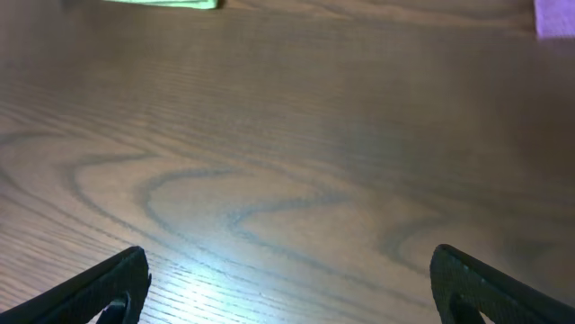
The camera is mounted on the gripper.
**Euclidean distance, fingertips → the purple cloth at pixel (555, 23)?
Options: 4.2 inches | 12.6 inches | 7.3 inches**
12.6 inches

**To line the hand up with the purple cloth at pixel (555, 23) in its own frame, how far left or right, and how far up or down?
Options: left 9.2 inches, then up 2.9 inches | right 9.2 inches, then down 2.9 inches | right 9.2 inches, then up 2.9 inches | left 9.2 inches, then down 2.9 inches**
right 9.2 inches, then up 2.9 inches

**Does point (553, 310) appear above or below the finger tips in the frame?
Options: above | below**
below

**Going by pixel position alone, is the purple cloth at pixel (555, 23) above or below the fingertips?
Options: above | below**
above

